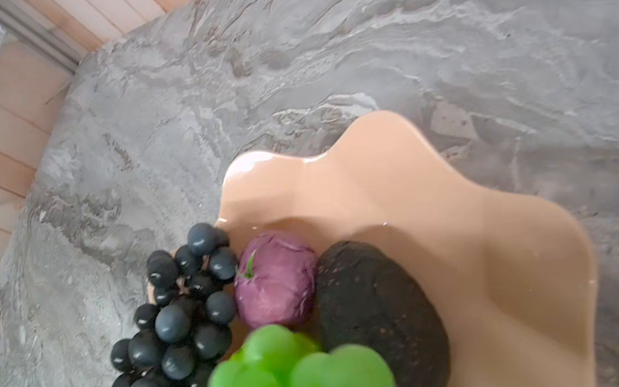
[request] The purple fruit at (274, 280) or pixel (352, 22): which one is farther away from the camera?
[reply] Pixel (352, 22) is further.
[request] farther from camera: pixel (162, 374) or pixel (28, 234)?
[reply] Pixel (28, 234).
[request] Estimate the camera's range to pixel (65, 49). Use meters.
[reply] Pixel (65, 49) sits about 0.730 m away.
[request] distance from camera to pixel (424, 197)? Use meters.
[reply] Somewhere near 0.220 m.
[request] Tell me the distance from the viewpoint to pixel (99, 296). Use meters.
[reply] Its depth is about 0.406 m.
